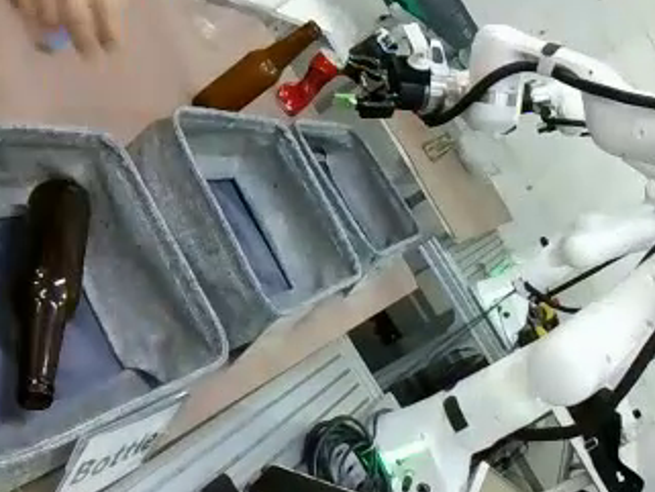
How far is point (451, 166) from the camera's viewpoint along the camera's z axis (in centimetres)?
256.5

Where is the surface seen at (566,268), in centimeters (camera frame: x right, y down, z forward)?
(73.6, 6.3, 220.6)

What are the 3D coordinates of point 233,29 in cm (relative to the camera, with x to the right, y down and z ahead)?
(-16.4, -37.1, 122.9)

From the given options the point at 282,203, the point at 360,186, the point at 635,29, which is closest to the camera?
the point at 282,203

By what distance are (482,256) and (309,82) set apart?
57.20 inches

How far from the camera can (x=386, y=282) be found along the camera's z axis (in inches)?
47.02

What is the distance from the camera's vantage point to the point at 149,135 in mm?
677

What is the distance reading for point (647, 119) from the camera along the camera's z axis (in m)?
1.006

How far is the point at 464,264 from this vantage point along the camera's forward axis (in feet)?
7.457

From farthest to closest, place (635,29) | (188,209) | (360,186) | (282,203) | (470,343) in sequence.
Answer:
1. (635,29)
2. (470,343)
3. (360,186)
4. (282,203)
5. (188,209)

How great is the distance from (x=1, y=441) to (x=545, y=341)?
30.40 inches

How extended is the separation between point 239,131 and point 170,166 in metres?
0.221

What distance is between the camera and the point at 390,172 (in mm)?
2134

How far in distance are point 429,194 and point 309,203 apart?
129.8 cm

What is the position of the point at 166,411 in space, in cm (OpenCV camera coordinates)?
(-11.7, 11.6, 51.3)

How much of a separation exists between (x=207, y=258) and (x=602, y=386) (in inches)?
24.65

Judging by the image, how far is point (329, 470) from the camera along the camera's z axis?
3.256 ft

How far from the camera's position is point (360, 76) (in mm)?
1243

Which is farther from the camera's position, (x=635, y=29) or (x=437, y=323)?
(x=635, y=29)

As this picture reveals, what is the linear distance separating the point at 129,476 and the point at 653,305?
2.324 feet

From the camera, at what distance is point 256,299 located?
64.8cm

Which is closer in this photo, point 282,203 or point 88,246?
point 88,246
